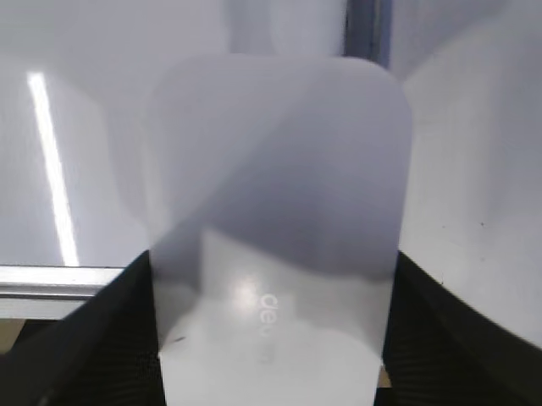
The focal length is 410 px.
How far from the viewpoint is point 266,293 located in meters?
0.107

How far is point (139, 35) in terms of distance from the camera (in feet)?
0.600

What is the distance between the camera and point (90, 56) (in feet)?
0.614

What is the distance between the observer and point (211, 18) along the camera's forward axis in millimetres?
178

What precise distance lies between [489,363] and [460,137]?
0.145 meters

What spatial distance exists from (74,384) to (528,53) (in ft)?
0.656

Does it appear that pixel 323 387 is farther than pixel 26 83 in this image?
No

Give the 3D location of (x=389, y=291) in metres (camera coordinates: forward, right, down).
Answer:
(0.104, 0.029, 0.026)

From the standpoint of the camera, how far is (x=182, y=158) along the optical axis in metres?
0.098

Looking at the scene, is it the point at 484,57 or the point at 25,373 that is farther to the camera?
the point at 484,57

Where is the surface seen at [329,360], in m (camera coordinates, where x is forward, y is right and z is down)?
(0.114, 0.015, 0.048)

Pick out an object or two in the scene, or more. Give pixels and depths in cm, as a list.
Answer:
- eraser [275,229]: 10.2 cm

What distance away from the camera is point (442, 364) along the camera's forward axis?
0.253ft

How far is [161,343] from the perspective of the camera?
115 mm

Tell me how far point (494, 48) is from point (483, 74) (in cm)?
1.1

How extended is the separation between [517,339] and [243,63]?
0.077 m

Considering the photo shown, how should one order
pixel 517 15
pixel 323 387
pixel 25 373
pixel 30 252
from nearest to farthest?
pixel 25 373, pixel 323 387, pixel 517 15, pixel 30 252

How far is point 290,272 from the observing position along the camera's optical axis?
0.105 metres
